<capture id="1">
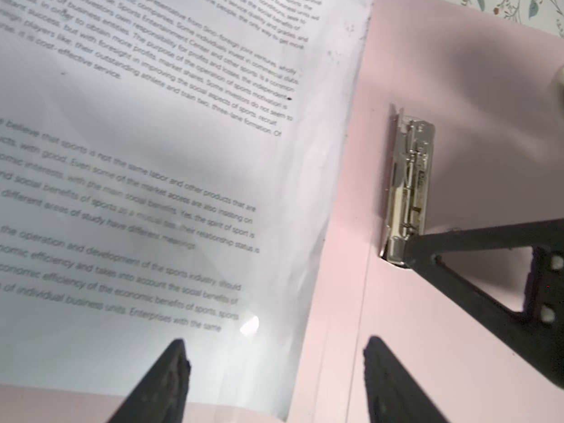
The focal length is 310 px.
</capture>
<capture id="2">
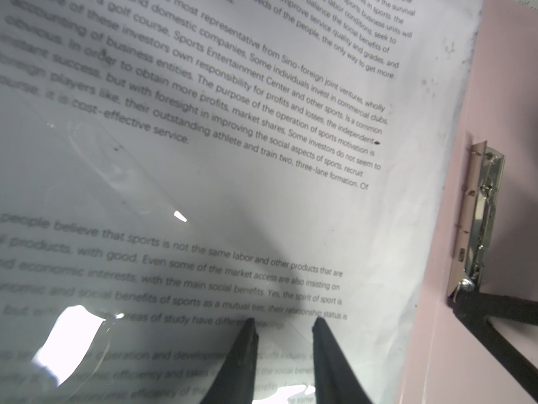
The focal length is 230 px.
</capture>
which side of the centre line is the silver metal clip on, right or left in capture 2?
right
